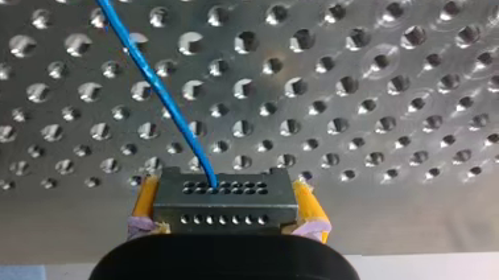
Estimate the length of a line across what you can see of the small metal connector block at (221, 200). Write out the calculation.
Real size ≈ 4.0 cm
Edges: (155, 200), (296, 202)
Size in pixels = sqrt((296 - 155)^2 + (202 - 200)^2) = 141 px
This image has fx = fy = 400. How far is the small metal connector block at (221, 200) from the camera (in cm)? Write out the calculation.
Depth = focal length * real size / size in pixels = 400 * 4.0 / 141 = 11.3 cm
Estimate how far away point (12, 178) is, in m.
0.19
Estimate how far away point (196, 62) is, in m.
0.15
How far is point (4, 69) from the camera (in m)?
0.15
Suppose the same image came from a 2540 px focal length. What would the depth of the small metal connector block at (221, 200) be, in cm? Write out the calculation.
Depth = focal length * real size / size in pixels = 2540 * 4.0 / 141 = 72.1 cm
